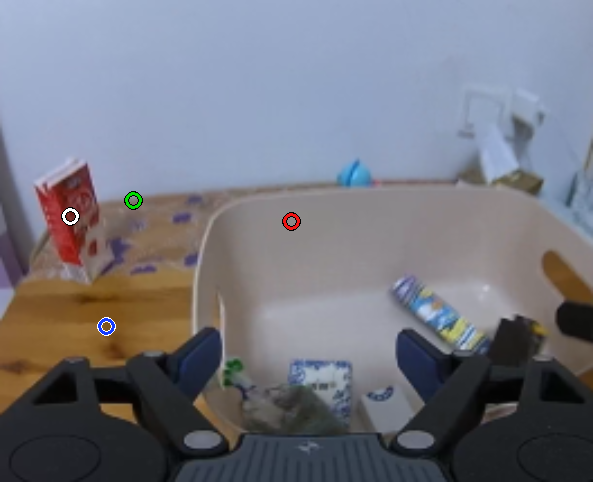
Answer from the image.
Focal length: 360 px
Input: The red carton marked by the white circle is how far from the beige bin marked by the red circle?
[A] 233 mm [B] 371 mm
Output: A
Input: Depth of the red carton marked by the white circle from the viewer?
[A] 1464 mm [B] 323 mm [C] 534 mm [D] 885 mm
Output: B
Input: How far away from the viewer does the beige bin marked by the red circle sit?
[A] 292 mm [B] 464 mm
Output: A
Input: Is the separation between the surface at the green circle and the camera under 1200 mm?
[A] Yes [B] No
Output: A
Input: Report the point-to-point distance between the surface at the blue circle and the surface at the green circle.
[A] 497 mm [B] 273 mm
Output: B
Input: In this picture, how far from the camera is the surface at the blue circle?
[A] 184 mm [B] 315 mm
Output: B
